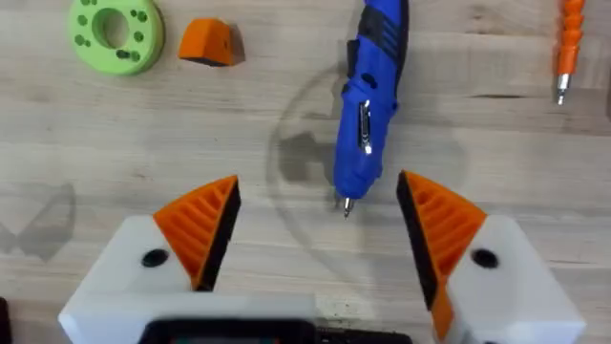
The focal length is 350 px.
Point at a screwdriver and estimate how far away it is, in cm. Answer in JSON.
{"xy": [369, 96], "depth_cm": 31.8}
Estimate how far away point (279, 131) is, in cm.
37.1
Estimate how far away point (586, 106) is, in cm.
34.7
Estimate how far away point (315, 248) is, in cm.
39.5
